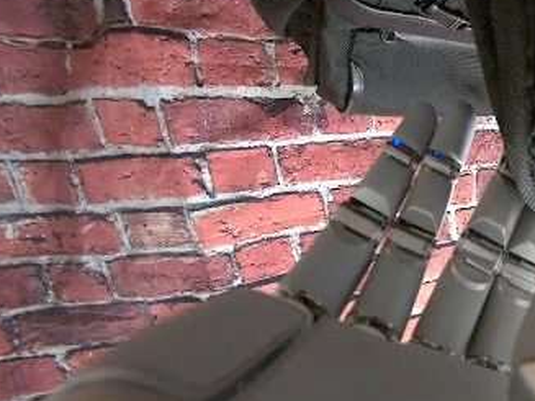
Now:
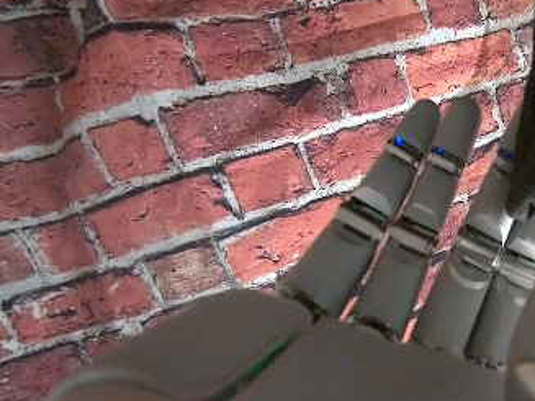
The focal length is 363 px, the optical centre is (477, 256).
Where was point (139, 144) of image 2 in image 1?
[137, 122]
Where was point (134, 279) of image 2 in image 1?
[108, 224]
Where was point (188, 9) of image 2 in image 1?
[200, 24]
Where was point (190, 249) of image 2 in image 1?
[163, 212]
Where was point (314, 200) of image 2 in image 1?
[277, 193]
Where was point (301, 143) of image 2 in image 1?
[275, 147]
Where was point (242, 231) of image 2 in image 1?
[212, 208]
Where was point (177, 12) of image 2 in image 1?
[190, 25]
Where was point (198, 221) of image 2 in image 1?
[176, 192]
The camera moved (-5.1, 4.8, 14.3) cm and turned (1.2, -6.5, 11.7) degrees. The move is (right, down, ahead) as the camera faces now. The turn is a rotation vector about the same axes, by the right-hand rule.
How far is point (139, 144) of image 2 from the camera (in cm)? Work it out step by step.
Match in image 1: (137, 122)
Lens distortion: small, but non-square pixels can throw off triangulation
Estimated depth ~ 40.6 cm
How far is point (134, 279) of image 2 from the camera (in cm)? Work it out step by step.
Match in image 1: (108, 224)
Lens distortion: small
With the camera's turn undone = (108, 224) rotated by (-1.2, 6.5, -11.7) degrees = (185, 299)
Shift in x = 185 - 134 = 51 px
Pixels from centre = 185 - 477 = -292 px
Depth = (focal length * move right - pixels from centre * move ahead) / shift = (363 * (-5.1) - (-292) * 14.3) / 51 = (-1851.3 - (-4175.6)) / 51 = 2324.3 / 51 = 45.6 cm
